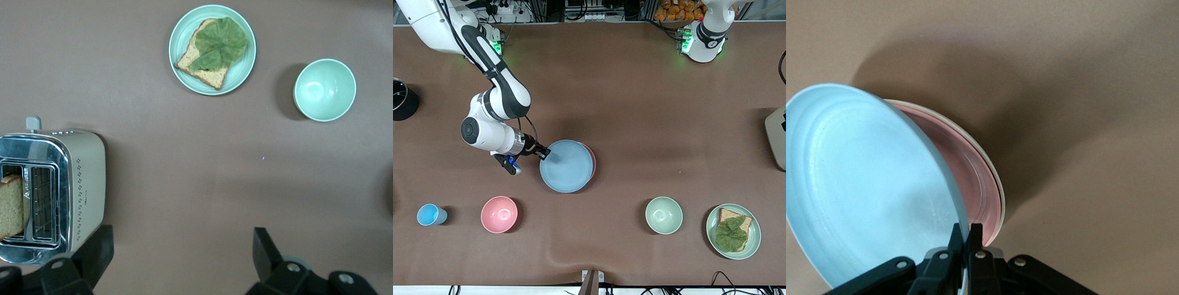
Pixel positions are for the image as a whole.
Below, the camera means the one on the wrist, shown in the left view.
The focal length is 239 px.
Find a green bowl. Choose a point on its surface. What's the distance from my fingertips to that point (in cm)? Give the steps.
Where the fingertips would meet: pixel (183, 240), depth ≈ 16.4 cm
Green bowl: pixel (325, 89), depth ≈ 55.4 cm
Ahead = object depth - fingertip depth = 55.4 - 16.4 = 39.0 cm
Right of the fingertips ≈ 30.8 cm
Down from the fingertips ≈ -20.3 cm
Distance = sqrt(ahead^2 + right^2 + down^2) = sqrt(39.0^2 + 30.8^2 + (-20.3)^2) = 53.7 cm
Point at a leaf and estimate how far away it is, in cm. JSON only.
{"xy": [213, 49], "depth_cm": 53.2}
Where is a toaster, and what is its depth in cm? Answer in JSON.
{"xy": [56, 190], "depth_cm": 43.5}
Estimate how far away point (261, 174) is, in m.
0.596
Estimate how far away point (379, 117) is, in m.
0.574
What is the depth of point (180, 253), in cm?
62.5
